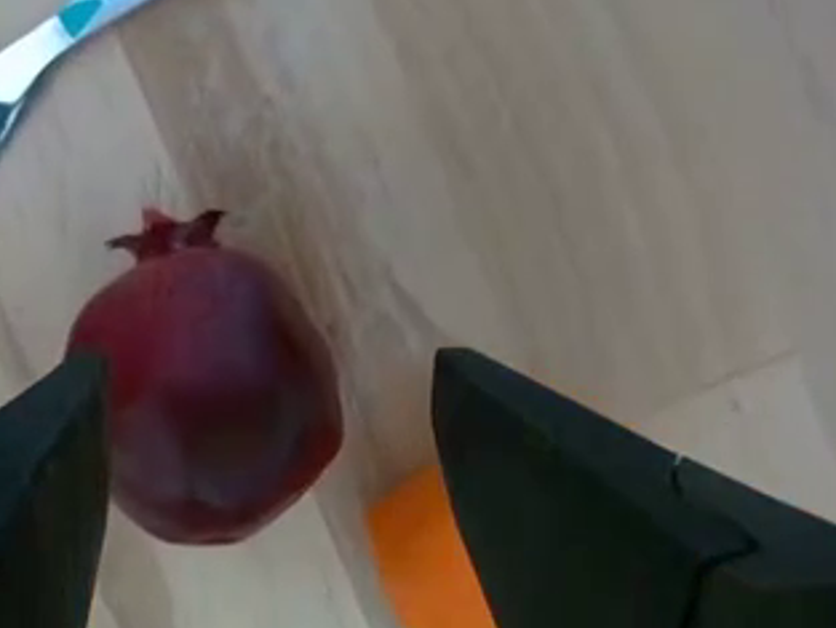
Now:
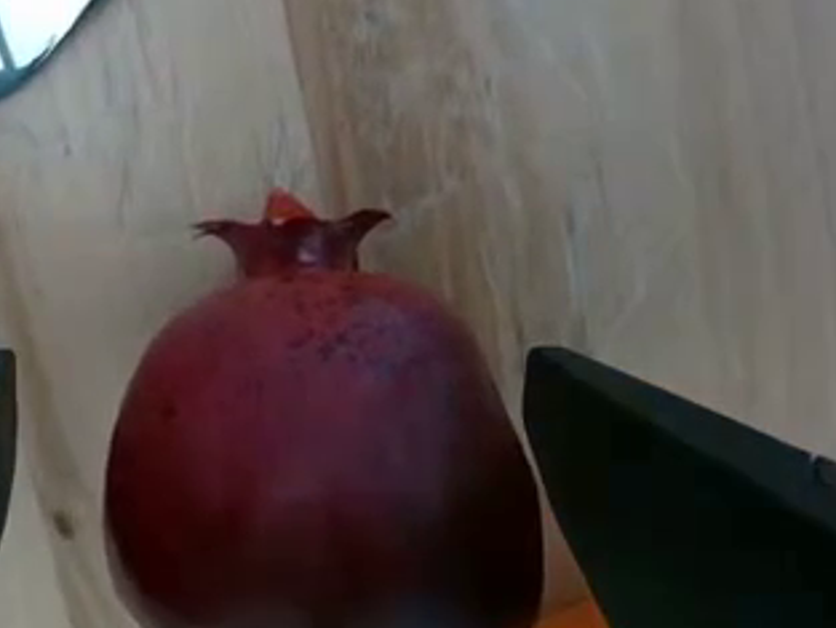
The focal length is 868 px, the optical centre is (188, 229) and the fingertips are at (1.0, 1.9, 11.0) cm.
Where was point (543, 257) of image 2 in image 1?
[351, 222]
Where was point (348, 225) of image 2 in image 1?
[202, 222]
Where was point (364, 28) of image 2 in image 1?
[198, 96]
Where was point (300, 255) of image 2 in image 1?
[173, 245]
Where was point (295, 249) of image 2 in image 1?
[169, 242]
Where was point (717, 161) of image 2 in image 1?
[446, 136]
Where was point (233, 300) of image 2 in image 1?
[130, 278]
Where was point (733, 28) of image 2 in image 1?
[435, 49]
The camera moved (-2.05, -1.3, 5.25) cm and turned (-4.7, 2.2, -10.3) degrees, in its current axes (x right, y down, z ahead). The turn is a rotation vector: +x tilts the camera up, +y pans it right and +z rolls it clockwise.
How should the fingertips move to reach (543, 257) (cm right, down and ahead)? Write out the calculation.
Same point in image 1: (351, 222)
Lens distortion: small
Without the rotation = (351, 222) rotated by (4.7, -2.2, 10.3) degrees = (322, 177)
Parallax in x = 322 - 543 = -221 px
Pixels from centre = 322 - 188 = 134 px
Depth = (focal length · move right - pixels from centre · move ahead) / parallax = (868 · (-2.05) - 134 · 5.25) / (-221) = (-1779.4 - 703.5) / (-221) = -2482.9 / (-221) = 11.2 cm
Right of the camera = (x - centre x) · depth / focal length = (543 - 188) · 11.2 / 868 = 4.6 cm
Down from the camera = (y - centre y) · depth / focal length = (257 - 229) · 11.2 / 868 = 0.4 cm
From the fingertips = (right, down, depth) - fingertips = (4.6, 0.4, 11.2) - (1.0, 1.9, 11.0) = (3.6, -1.5, 0.2) cm
Is that point where the fingertips would close? maybe
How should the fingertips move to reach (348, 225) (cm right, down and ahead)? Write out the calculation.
Same point in image 1: (202, 222)
Lens distortion: small
Without the rotation = (202, 222) rotated by (4.7, -2.2, 10.3) degrees = (176, 151)
Parallax in x = 176 - 348 = -172 px
Pixels from centre = 176 - 188 = -12 px
Depth = (focal length · move right - pixels from centre · move ahead) / parallax = (868 · (-2.05) - (-12) · 5.25) / (-172) = (-1779.4 - (-63)) / (-172) = -1716.4 / (-172) = 10.0 cm
Right of the camera = (x - centre x) · depth / focal length = (348 - 188) · 10.0 / 868 = 1.8 cm
Down from the camera = (y - centre y) · depth / focal length = (225 - 229) · 10.0 / 868 = 0.0 cm
From the fingertips = (right, down, depth) - fingertips = (1.8, 0.0, 10.0) - (1.0, 1.9, 11.0) = (0.8, -1.9, -1.0) cm
Is that point where the fingertips would close? no
